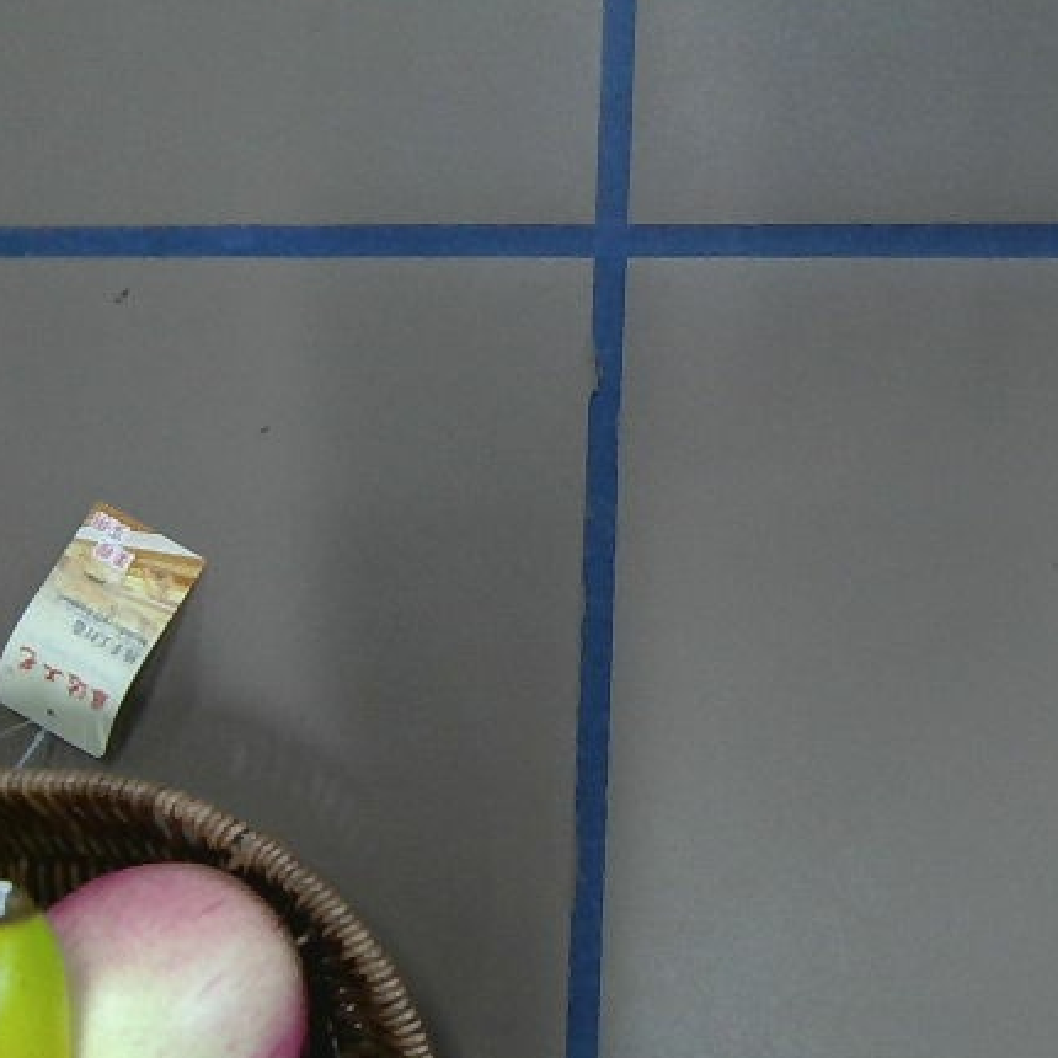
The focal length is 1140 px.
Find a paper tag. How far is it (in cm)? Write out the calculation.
Location: (82, 638)
Edges: (41, 724), (146, 527)
Size in the image = √((146 - 41)² + (724 - 527)²) = 223 px
Real size ≈ 7.1 cm
Distance = focal length · real size / size in the image = 1140 · 7.1 / 223 = 36.3 cm
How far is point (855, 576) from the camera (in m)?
0.342
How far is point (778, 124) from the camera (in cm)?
34.5
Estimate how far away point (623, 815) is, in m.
0.350
